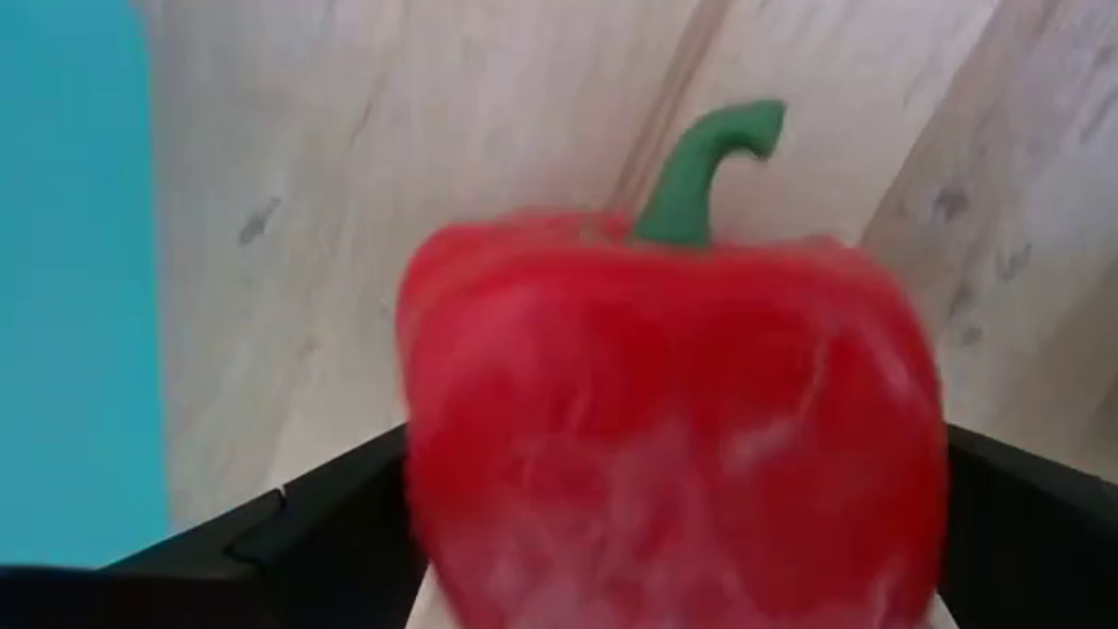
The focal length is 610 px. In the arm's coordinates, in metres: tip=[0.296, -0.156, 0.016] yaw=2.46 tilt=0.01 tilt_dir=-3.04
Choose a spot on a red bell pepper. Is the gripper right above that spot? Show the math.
Red bell pepper: at (678, 411)
Where the gripper would land: (663, 429)
Error right in the picture ≈ -0.001 m
Error up in the picture ≈ 0.022 m
Picture right, in the arm's axes = (cos(yaw), sin(yaw)) = (cos(2.46), sin(2.46)) = (-0.777, 0.630)
Picture up, in the arm's axes = (-sin(yaw), cos(yaw)) = (-0.630, -0.777)
Move = error right × picture right + error up × picture up = -0.001 × (-0.777, 0.630) + 0.022 × (-0.630, -0.777) = (-0.013, -0.018) m
Goal = tip + move = (0.296, -0.156) + (-0.013, -0.018) = (0.283, -0.174) m
Length of the move = √((-0.013)² + (-0.018)²) = 0.022 m
Lined up (within 0.02 m)? 0.022 ≥ 0.02, so no
